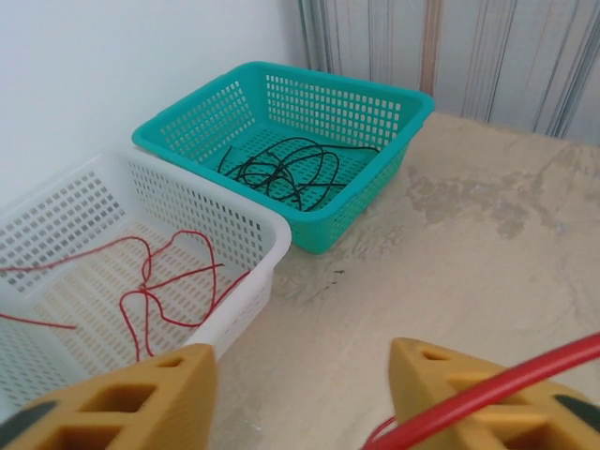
**Question:** How far is pixel [314, 245] from where the picture was taken?
**Answer:** about 424 millimeters

**Question:** What is the distance between the camera and pixel [93, 261]?
**Answer:** about 494 millimeters

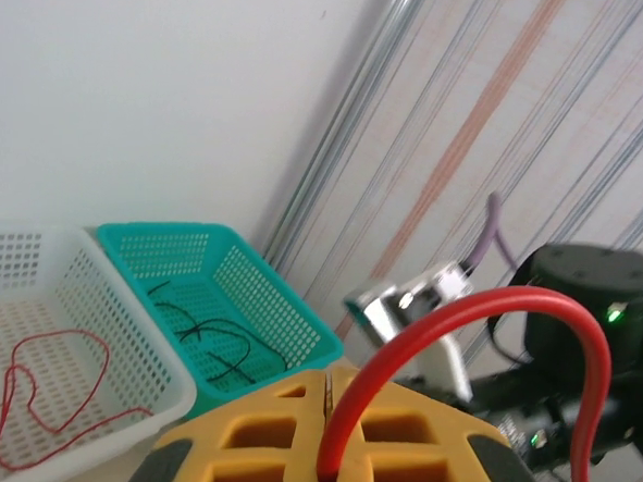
**Question:** How far is pixel [625, 45] from where the picture was taken?
**Answer:** about 611 millimeters

**Question:** What is the distance between the camera and pixel [633, 76]?
**Answer:** about 606 millimeters

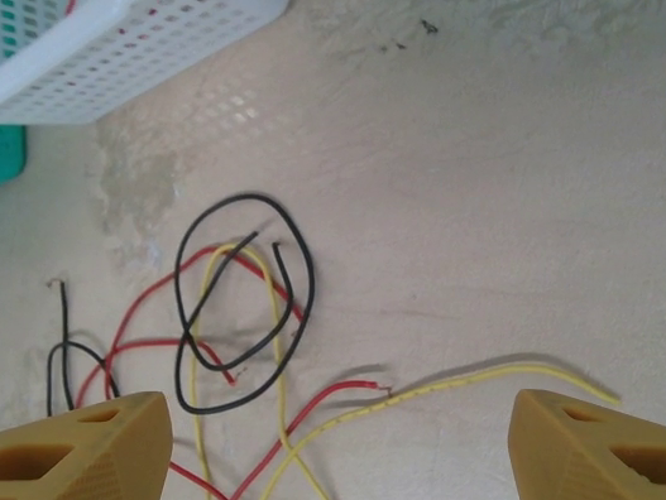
**Question:** How far is pixel [262, 80] from where the picture was taken?
**Answer:** about 292 millimeters

**Question:** What is the distance between the camera and pixel [521, 313]?
**Answer:** about 213 millimeters

